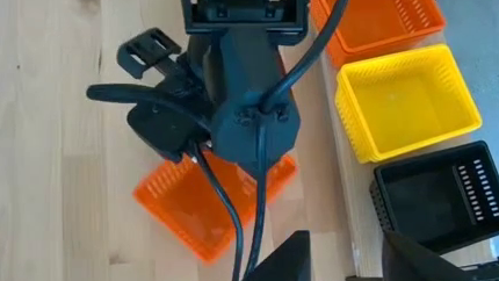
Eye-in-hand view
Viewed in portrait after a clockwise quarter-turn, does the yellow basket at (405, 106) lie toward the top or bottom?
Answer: Bottom.
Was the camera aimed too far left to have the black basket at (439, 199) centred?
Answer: Yes.
